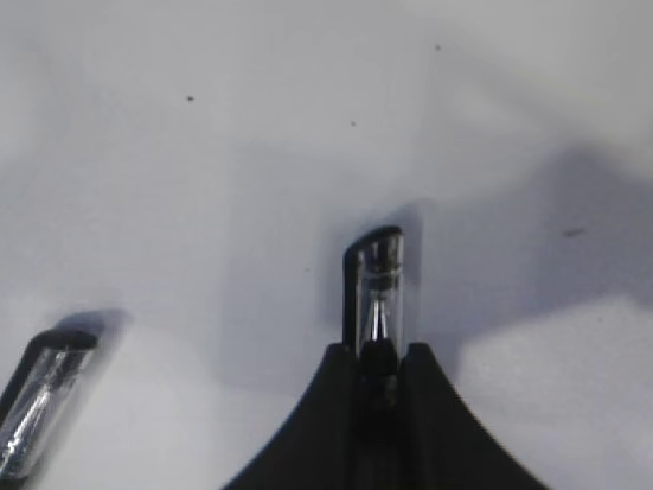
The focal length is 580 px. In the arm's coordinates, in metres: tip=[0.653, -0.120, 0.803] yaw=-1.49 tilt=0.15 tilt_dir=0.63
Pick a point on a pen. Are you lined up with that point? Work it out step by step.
Pen: at (381, 298)
Where the gripper would land: (376, 347)
Gap right in the picture ≈ 0.001 m
Gap up in the picture ≈ 0.014 m
Picture right, in the arm's axes = (cos(yaw), sin(yaw)) = (cos(-1.49), sin(-1.49)) = (0.081, -0.997)
Picture up, in the arm's axes = (-sin(yaw), cos(yaw)) = (0.997, 0.081)
Move = gap right × picture right + gap up × picture up = 0.001 × (0.081, -0.997) + 0.014 × (0.997, 0.081) = (0.014, 0.000) m
Goal = tip + move = (0.653, -0.120) + (0.014, 0.000) = (0.667, -0.120) m
Distance to move = √(0.014² + 0.000²) = 0.014 m
Lined up (within 0.02 m)? 0.014 < 0.02, so yes
